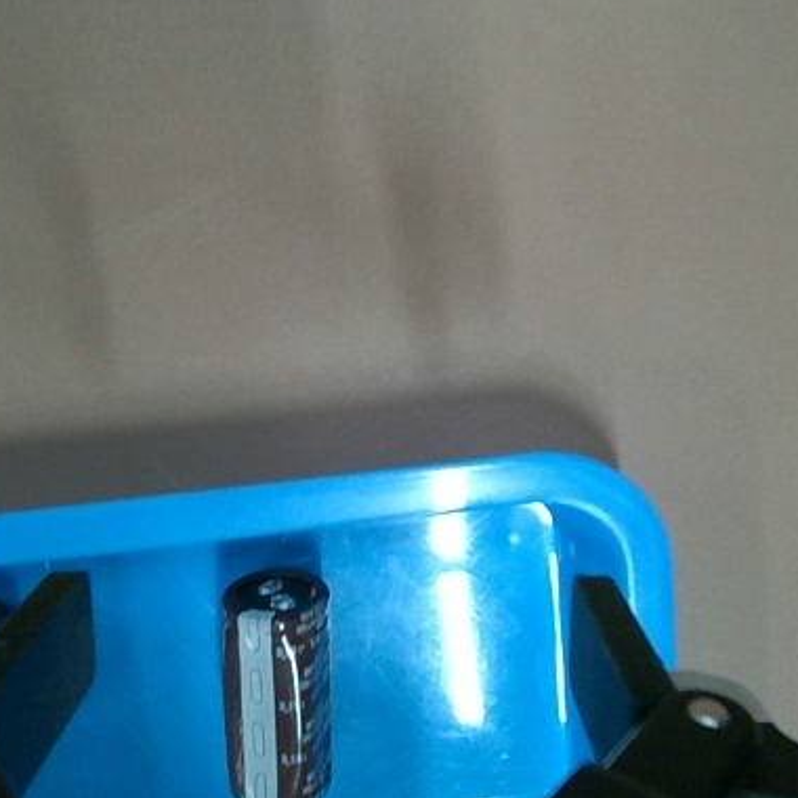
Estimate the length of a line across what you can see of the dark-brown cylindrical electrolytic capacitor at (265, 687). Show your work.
Physical size ≈ 2.8 cm
Opposite edges: (225, 688), (328, 687)
Size in the image = √((328 - 225)² + (688 - 687)²) = 103 px
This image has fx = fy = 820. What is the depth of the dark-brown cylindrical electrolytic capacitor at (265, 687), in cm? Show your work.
Distance = focal length · physical size / size in the image = 820 · 2.8 / 103 = 22.3 cm
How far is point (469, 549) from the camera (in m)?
0.25
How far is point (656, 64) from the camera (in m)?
0.23
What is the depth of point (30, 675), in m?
0.12
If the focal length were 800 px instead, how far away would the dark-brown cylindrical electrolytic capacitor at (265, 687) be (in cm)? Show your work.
Distance = focal length · physical size / size in the image = 800 · 2.8 / 103 = 21.7 cm
